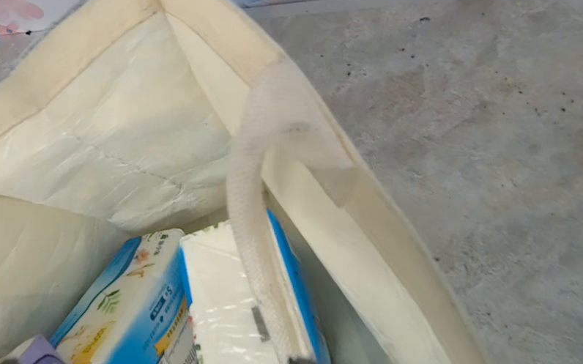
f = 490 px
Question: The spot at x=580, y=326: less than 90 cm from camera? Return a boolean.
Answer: true

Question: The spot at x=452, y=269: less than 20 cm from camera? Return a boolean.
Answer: false

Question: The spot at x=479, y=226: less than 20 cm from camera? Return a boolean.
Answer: false

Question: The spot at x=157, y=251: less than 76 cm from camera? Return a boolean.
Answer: true

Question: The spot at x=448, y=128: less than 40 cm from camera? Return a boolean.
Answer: false

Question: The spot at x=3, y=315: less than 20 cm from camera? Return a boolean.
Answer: false

